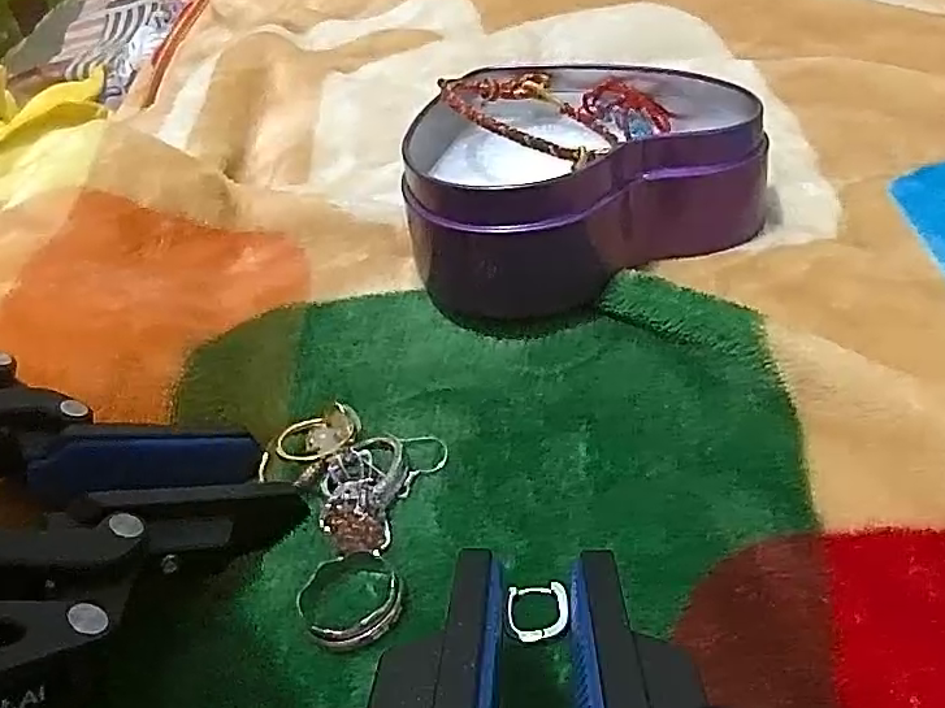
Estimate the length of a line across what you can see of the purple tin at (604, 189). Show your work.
True size: about 9.4 cm
Opposite edges: (404, 196), (764, 185)
Size in pixels = sqrt((764 - 404)^2 + (196 - 185)^2) = 360 px
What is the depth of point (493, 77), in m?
0.249
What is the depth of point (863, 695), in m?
0.118
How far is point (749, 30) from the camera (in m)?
0.297
